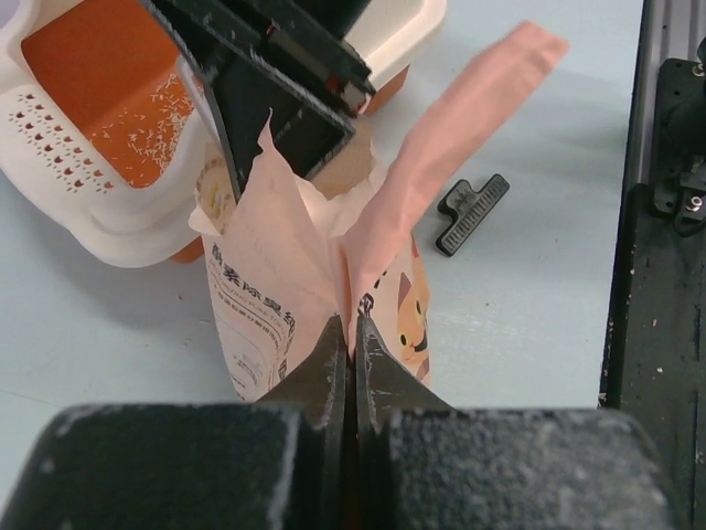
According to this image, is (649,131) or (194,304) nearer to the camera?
(194,304)

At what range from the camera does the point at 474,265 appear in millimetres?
416

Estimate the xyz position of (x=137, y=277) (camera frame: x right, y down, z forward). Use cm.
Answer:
(-21.8, 0.9, 42.5)

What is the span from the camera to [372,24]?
1.137 ft

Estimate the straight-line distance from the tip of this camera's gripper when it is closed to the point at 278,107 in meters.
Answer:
0.104

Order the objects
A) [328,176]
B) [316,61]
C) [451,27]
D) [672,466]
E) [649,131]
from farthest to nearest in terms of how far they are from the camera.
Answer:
1. [451,27]
2. [649,131]
3. [672,466]
4. [328,176]
5. [316,61]

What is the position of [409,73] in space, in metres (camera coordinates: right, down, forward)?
(0.062, -0.227, 0.499)

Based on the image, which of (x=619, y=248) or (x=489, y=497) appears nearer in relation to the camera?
(x=489, y=497)

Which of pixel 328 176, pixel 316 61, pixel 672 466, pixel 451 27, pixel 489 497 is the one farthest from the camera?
pixel 451 27

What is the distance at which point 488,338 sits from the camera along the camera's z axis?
39.1cm

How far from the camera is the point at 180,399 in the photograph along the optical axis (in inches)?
15.06

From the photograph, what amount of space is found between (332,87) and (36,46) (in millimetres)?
370

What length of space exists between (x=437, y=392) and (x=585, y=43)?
44.4 centimetres

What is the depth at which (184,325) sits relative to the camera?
1.331ft

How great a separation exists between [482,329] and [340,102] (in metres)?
0.271

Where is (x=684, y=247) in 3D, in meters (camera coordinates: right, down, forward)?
(0.315, -0.020, 0.410)

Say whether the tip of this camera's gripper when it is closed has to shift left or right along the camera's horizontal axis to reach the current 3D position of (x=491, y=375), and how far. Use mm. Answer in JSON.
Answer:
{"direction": "right", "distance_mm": 121}

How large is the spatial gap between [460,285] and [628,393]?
169 millimetres

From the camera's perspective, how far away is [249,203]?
7.01 inches

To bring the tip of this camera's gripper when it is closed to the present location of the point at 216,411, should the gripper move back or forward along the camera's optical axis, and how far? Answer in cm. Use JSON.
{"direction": "back", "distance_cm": 11.4}

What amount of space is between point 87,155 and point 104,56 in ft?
0.539

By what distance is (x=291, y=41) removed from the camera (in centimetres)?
17.2

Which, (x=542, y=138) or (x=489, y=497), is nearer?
(x=489, y=497)

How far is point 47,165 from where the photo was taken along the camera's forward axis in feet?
1.127

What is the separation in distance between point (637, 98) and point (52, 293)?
25.65 inches

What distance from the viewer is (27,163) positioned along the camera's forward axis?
1.129 ft

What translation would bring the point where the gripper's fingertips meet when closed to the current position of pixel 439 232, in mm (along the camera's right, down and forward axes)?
(84, -53, 280)
